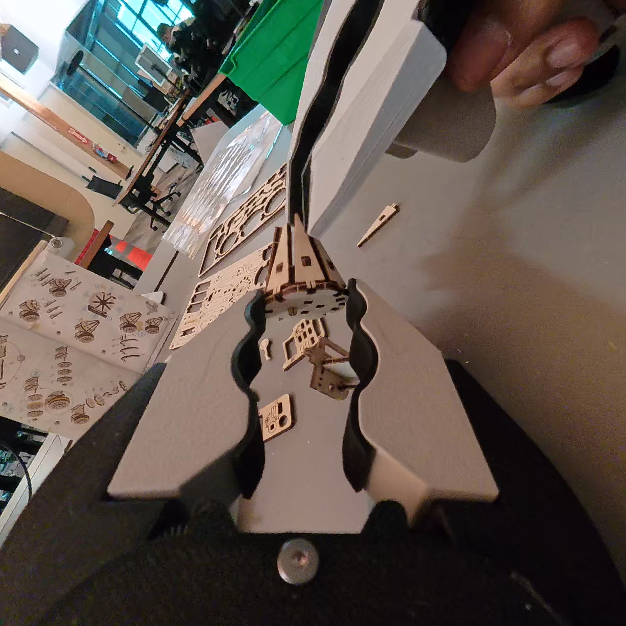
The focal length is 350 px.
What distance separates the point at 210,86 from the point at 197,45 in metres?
0.33

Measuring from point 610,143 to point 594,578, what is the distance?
6.70 inches

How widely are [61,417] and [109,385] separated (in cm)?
5.2

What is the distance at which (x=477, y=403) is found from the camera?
0.08m

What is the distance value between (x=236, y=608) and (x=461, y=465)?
47 millimetres

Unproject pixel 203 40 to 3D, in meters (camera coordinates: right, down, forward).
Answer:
(-0.684, -1.677, 2.194)

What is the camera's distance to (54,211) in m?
0.42

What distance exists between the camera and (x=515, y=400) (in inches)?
4.98

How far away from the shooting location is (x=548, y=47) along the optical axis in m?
0.13

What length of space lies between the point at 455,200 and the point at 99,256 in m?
1.91

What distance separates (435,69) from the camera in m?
0.10

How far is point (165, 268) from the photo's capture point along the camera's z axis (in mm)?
581

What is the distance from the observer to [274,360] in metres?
0.24

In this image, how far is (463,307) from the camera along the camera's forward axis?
0.525 ft

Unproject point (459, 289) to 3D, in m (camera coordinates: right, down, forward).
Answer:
(0.069, -0.010, 0.166)

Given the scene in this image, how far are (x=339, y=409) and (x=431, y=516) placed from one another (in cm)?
11.8

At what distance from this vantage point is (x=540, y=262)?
0.480 ft

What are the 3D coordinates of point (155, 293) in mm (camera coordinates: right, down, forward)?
(-246, -28, 533)
